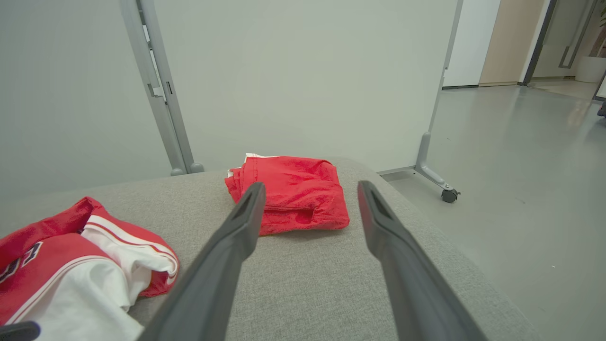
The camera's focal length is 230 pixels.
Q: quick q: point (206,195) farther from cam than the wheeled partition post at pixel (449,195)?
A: No
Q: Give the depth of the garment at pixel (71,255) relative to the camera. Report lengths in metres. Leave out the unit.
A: 0.194
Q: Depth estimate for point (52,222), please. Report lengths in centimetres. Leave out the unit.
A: 25.9
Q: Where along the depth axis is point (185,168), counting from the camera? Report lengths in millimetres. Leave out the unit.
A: 756
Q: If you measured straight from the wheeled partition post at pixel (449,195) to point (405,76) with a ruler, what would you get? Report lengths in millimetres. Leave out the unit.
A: 571
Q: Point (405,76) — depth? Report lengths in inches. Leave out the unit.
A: 32.6
